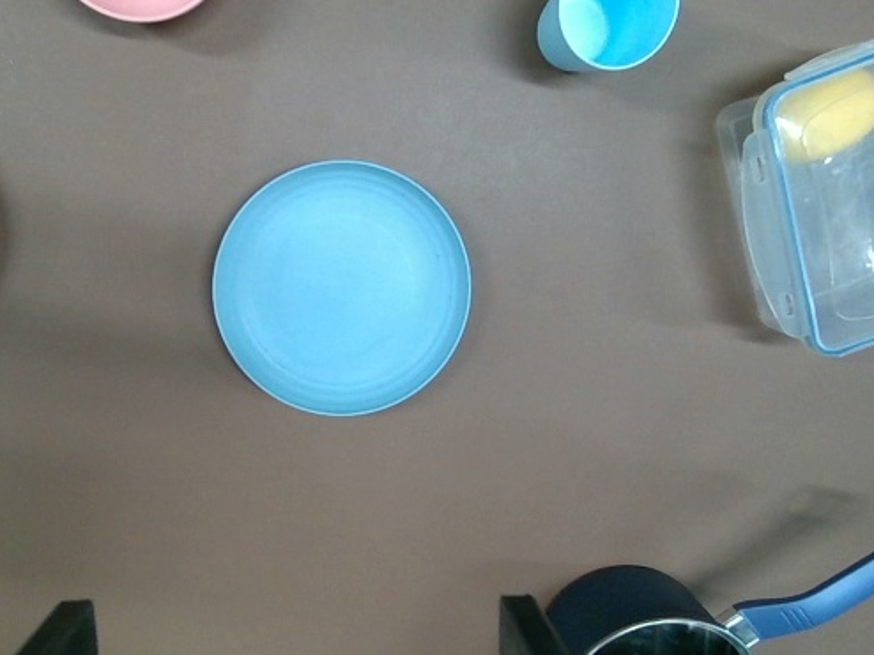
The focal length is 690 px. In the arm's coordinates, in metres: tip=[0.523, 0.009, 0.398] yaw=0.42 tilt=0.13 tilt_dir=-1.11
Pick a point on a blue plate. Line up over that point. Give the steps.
Blue plate: pixel (344, 273)
Going straight down, the gripper lands at: (324, 308)
Error right in the image ≈ 0.017 m
Error up in the image ≈ 0.028 m
Image right, in the arm's axes = (cos(yaw), sin(yaw)) = (cos(0.42), sin(0.42)) = (0.913, 0.408)
Image up, in the arm's axes = (-sin(yaw), cos(yaw)) = (-0.408, 0.913)
Move = error right × image right + error up × image up = 0.017 × (0.913, 0.408) + 0.028 × (-0.408, 0.913) = (0.004, 0.033) m
Target = tip + move = (0.523, 0.009) + (0.004, 0.033) = (0.527, 0.042) m
Distance to move = √(0.004² + 0.033²) = 0.033 m
Lined up before the move (within 0.02 m)? 0.033 ≥ 0.02, so no
